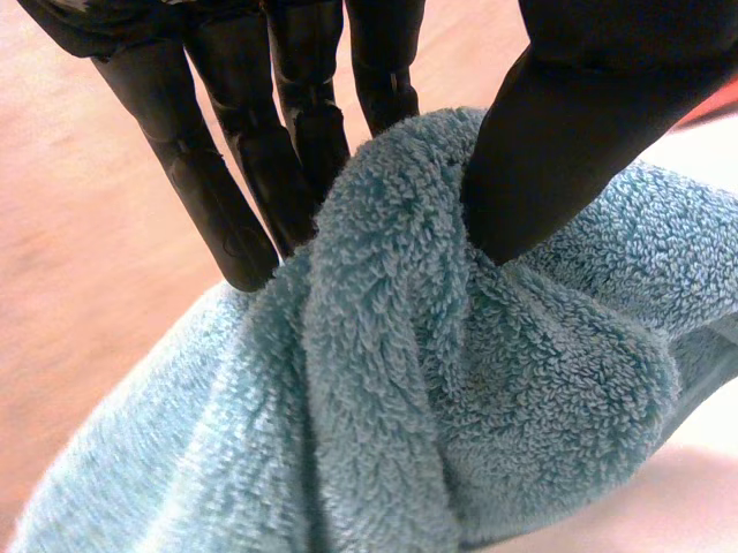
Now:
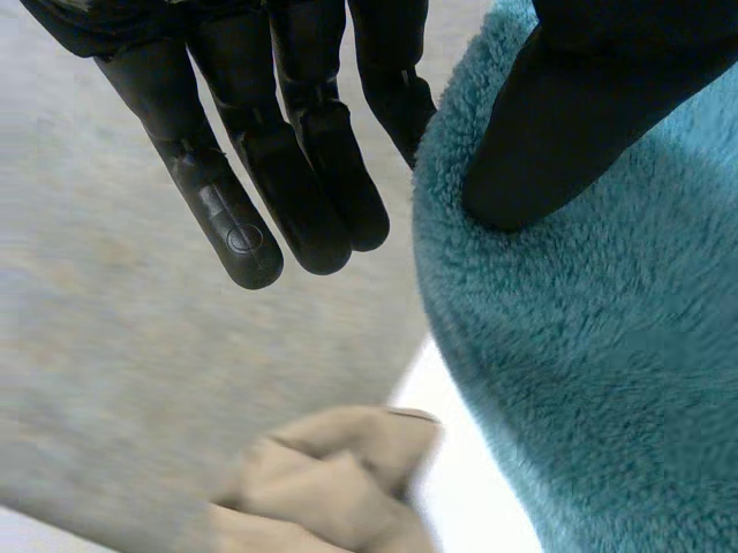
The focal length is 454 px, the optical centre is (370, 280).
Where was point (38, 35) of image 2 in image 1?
[37, 40]
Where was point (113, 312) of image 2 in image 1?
[18, 300]
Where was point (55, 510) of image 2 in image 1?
out of view
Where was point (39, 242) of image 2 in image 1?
out of view
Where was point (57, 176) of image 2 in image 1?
[8, 163]
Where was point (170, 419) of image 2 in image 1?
[38, 418]
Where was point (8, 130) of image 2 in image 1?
out of view
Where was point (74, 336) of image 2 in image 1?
out of view
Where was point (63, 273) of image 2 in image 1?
out of view
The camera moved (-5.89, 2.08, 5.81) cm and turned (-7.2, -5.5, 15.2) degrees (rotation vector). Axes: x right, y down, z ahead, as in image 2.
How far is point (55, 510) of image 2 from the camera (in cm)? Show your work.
Match in image 1: out of view, so can't triangulate
Estimated depth ≈ 54.7 cm
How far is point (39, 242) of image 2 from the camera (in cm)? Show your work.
Match in image 1: out of view, so can't triangulate
Estimated depth ≈ 52.4 cm
